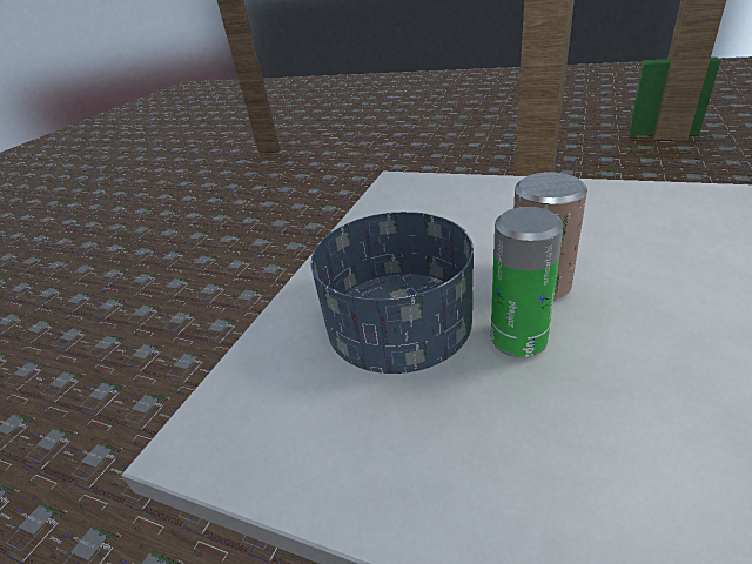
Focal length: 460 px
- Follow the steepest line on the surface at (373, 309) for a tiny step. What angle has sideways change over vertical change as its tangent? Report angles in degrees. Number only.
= 0
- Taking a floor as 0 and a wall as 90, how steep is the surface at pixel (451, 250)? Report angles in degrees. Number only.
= 90
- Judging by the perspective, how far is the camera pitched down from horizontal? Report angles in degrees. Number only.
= 35
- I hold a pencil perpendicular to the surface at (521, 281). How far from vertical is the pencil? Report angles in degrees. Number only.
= 90
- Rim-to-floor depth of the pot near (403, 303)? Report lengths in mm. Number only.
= 82
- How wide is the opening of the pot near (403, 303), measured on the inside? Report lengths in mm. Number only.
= 153
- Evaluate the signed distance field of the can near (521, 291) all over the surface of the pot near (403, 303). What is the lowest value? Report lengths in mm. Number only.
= 20
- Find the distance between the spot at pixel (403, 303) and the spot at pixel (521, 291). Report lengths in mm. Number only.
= 98
